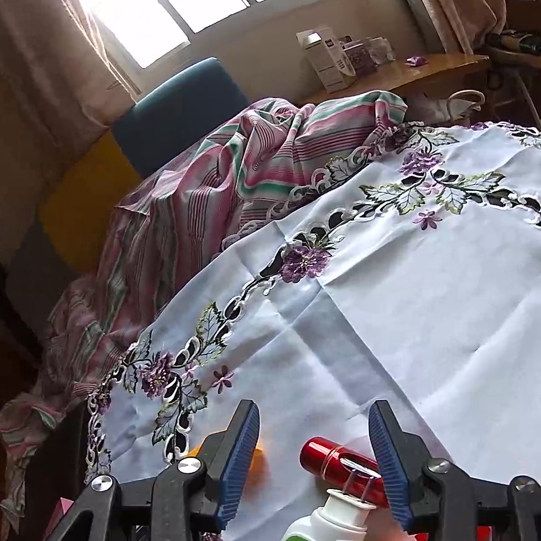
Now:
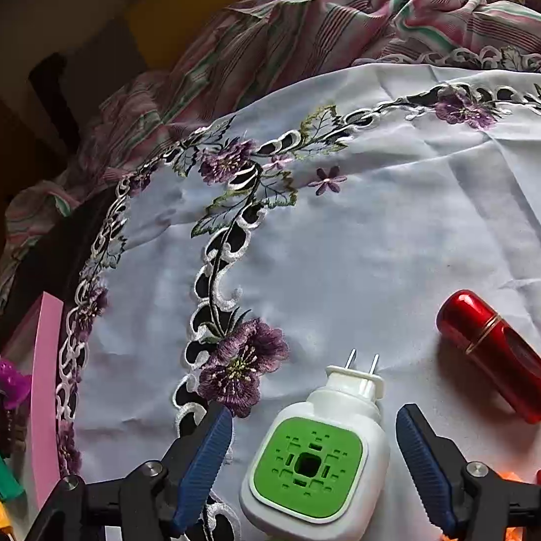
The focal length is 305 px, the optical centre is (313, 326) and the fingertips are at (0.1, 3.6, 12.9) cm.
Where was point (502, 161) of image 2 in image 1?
[332, 306]
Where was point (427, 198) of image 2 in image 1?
[285, 368]
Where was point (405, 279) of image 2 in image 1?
[279, 440]
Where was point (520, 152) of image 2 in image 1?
[349, 280]
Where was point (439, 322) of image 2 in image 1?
[302, 465]
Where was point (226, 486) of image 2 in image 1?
out of view
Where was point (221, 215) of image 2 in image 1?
[166, 424]
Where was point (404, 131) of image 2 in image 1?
[264, 310]
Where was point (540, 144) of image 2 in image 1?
[365, 261]
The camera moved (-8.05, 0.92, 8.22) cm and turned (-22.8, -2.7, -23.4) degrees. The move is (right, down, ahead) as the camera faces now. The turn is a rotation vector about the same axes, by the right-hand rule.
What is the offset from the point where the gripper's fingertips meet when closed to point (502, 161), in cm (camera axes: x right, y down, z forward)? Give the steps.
Match in image 1: (332, 306)
Lens distortion: too large to triangulate
Estimated depth ≈ 16.7 cm
Right of the camera ≈ 13.8 cm
Down from the camera ≈ -12.0 cm
Offset = (right, down, depth) - fingertips = (13.8, -12.0, 16.7) - (0.1, 3.6, 12.9) = (13.7, -15.6, 3.8) cm
Is that point where the fingertips would close? no
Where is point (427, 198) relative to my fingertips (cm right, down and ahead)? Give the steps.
Match in image 1: (285, 368)
Lens distortion: too large to triangulate
Estimated depth ≈ 18.1 cm
Right of the camera ≈ 7.6 cm
Down from the camera ≈ -8.6 cm
Offset = (right, down, depth) - fingertips = (7.6, -8.6, 18.1) - (0.1, 3.6, 12.9) = (7.5, -12.2, 5.2) cm
Is that point where the fingertips would close? no
